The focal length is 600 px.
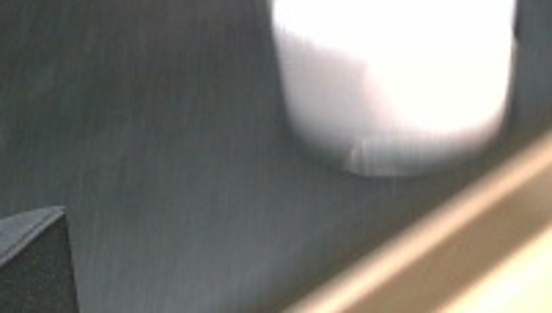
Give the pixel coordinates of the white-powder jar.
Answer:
(399, 48)

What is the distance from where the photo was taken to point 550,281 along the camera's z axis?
0.351 m

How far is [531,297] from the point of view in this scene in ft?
1.131

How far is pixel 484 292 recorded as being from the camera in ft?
1.160

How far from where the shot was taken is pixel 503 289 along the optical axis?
0.352 meters

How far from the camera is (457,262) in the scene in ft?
1.226

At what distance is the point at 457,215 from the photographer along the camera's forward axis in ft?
1.329
